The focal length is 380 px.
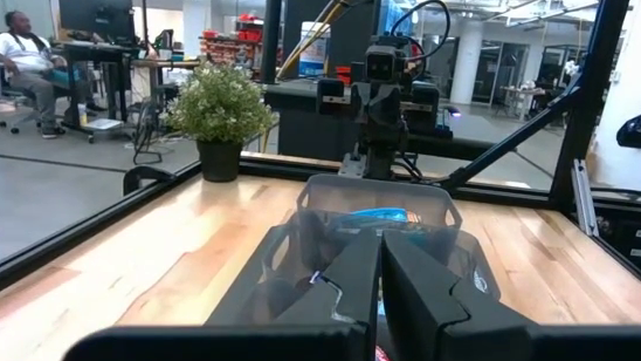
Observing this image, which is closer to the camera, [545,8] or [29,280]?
[29,280]

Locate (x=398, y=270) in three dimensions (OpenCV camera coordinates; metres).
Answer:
(0.017, 0.019, 0.081)

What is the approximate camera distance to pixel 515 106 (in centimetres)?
373.5

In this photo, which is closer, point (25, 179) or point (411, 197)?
point (411, 197)

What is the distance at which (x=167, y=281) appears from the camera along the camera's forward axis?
43.9 cm

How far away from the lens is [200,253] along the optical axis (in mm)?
498

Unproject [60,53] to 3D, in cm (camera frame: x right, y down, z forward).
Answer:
(-245.2, -119.9, 370.9)

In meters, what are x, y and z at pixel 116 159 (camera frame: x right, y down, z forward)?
(-1.452, -0.146, 2.789)

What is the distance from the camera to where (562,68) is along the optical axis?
370.4 cm

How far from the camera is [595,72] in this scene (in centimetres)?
65.2

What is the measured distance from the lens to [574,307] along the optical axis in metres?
0.429

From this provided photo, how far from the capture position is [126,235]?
1.739 ft

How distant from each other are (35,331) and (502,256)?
1.829ft

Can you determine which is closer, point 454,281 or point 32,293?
point 454,281

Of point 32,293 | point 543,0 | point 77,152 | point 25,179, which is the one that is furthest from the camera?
point 543,0

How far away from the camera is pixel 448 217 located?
49.8 centimetres

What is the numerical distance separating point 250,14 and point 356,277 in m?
4.442

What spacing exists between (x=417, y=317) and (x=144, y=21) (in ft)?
14.849

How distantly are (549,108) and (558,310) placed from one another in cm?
43.9

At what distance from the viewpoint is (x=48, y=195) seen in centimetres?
225.1

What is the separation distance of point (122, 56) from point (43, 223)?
7.568ft

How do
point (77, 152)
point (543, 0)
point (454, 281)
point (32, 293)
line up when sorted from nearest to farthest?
1. point (454, 281)
2. point (32, 293)
3. point (77, 152)
4. point (543, 0)

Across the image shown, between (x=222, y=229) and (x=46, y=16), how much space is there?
4413mm
